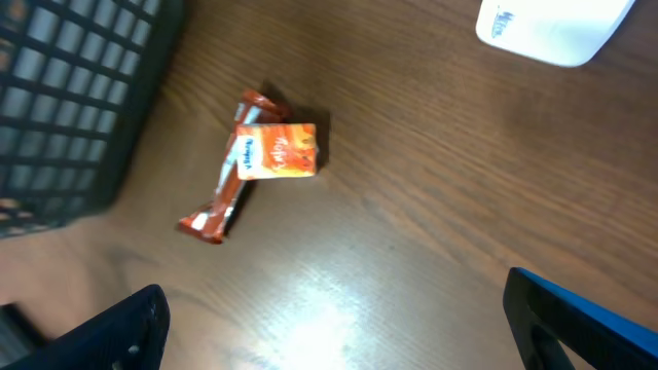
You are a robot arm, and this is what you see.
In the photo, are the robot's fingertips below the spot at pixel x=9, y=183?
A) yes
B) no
A) yes
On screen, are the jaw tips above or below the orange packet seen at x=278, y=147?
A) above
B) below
B) below
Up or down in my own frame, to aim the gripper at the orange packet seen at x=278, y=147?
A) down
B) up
A) down
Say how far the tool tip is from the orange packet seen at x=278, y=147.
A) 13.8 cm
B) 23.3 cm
B) 23.3 cm
